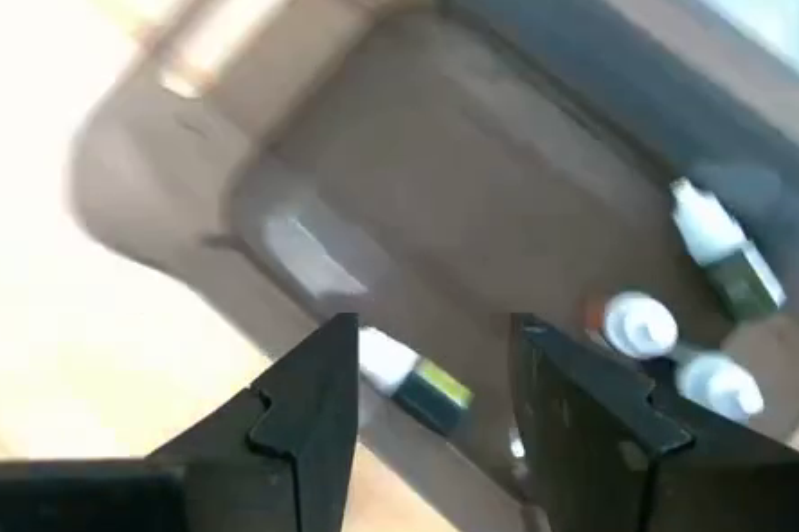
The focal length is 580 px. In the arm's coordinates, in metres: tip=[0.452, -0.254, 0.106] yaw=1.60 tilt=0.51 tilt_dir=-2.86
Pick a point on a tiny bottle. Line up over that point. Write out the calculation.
Tiny bottle: pixel (724, 252)
Going straight down, the gripper lands at: (452, 327)
Error right in the image: about 0.090 m
Error up in the image: about 0.025 m
Image right, in the arm's axes = (cos(yaw), sin(yaw)) = (cos(1.60), sin(1.60)) = (-0.029, 1.000)
Image up, in the arm's axes = (-sin(yaw), cos(yaw)) = (-1.000, -0.029)
Move = error right * image right + error up * image up = 0.090 * (-0.029, 1.000) + 0.025 * (-1.000, -0.029) = (-0.028, 0.089) m
New position = tip + move = (0.452, -0.254) + (-0.028, 0.089) = (0.424, -0.165) m
Distance to move = sqrt((-0.028)^2 + 0.089^2) = 0.093 m
Lined up to begin with (within 0.02 m)? 0.093 >= 0.02, so no
